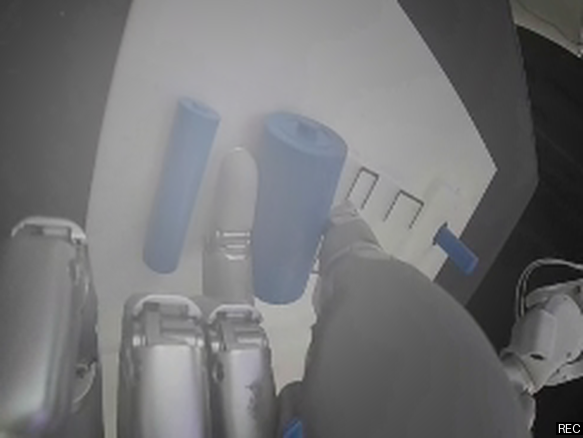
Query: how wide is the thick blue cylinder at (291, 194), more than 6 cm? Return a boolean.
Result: false
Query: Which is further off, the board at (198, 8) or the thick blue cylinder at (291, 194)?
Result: thick blue cylinder
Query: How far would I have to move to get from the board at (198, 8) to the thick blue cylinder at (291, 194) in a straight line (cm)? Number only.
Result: 6.0
